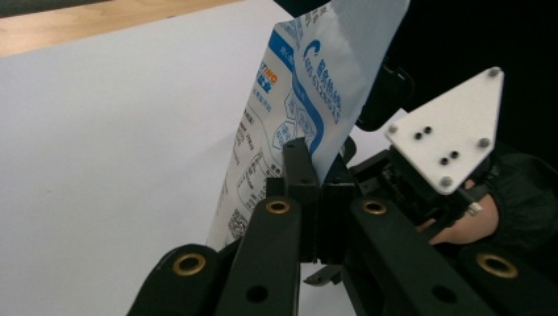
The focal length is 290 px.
Give the depth of the pouch near (309, 92) relative to the camera. Answer in millimeters.
105
How far would I have to move to get from pixel (521, 161) to the pouch near (309, 92) in a straight line (millimeters)?
292
Which is further off, pixel (99, 223) or pixel (395, 136)?
pixel (99, 223)
How far does the camera sit from pixel (521, 161) (millimeters)?
282
